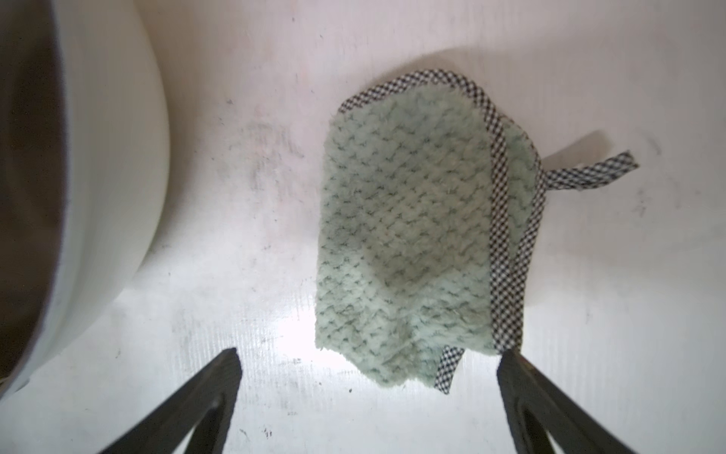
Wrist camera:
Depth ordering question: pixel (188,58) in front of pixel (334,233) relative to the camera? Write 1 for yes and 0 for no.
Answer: 0
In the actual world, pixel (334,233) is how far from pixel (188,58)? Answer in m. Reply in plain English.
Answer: From pixel (334,233) to pixel (188,58) it is 0.152 meters.
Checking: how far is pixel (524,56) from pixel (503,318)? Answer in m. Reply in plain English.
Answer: Measured point to point, pixel (524,56) and pixel (503,318) are 0.126 meters apart.
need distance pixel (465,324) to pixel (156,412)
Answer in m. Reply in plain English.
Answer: The distance from pixel (465,324) to pixel (156,412) is 0.123 meters.
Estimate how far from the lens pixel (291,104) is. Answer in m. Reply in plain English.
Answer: The camera sees pixel (291,104) at a depth of 0.159 meters.
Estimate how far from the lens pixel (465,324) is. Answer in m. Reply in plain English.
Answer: Looking through the camera, pixel (465,324) is about 0.129 meters away.
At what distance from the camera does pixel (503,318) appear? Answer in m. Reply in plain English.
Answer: Looking through the camera, pixel (503,318) is about 0.126 meters away.
